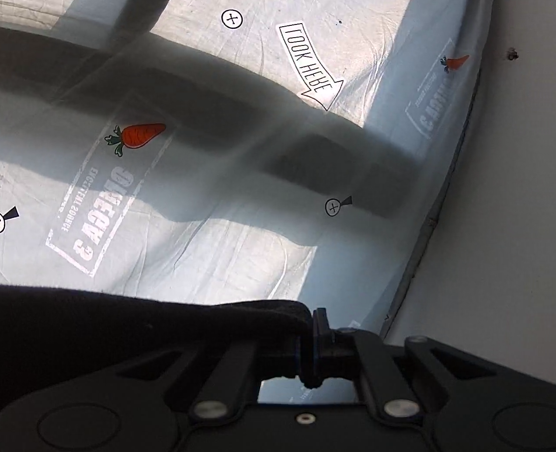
<question>Determine whether the spot at pixel [456, 55] is located at a distance greater than 10 in from the camera. True or false?</question>
<answer>True</answer>
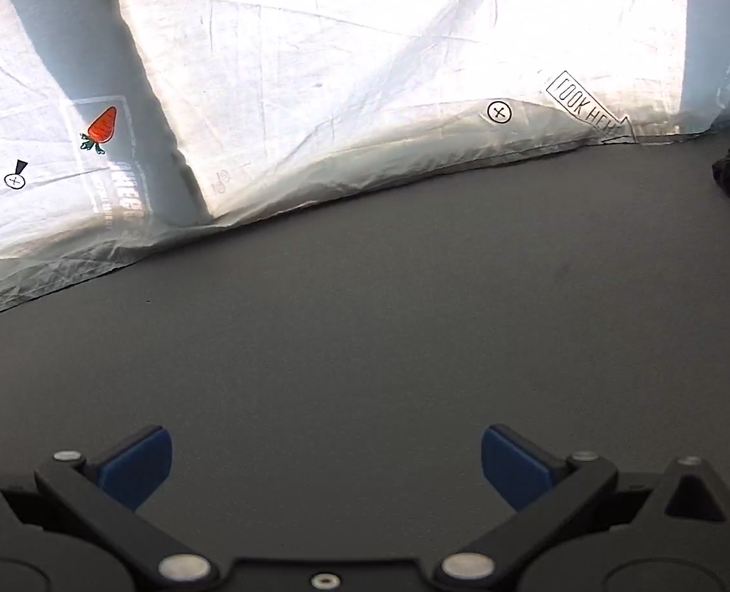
<question>Determine whether the spot at pixel [67, 241] is located at a distance greater than 10 in from the camera. True or false?</question>
<answer>True</answer>
